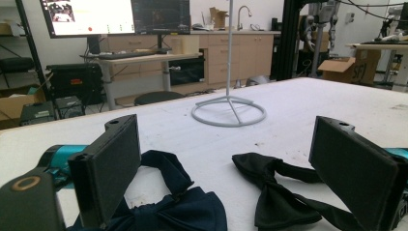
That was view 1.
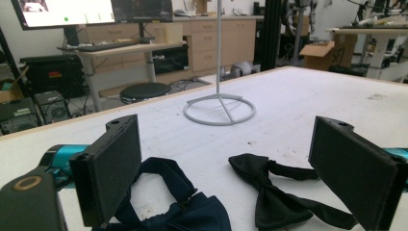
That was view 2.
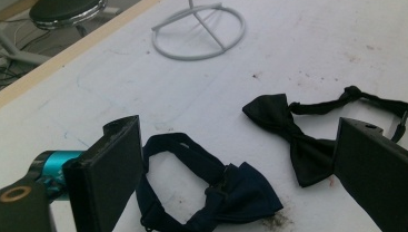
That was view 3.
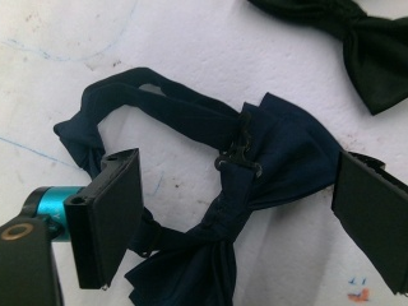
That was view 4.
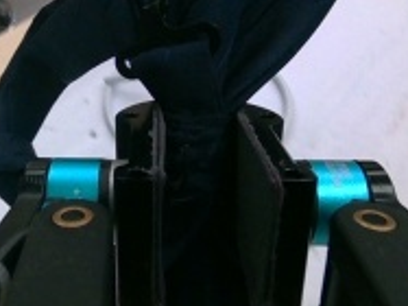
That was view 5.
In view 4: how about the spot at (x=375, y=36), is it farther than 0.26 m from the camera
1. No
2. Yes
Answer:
1.
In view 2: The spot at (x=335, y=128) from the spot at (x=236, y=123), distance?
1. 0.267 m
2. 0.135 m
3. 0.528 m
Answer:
1.
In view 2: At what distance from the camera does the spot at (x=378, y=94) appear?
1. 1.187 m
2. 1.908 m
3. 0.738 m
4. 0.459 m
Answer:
4.
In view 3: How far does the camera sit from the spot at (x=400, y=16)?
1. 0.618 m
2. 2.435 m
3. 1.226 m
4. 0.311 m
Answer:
4.
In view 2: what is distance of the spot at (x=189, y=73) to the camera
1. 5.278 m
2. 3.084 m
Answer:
2.
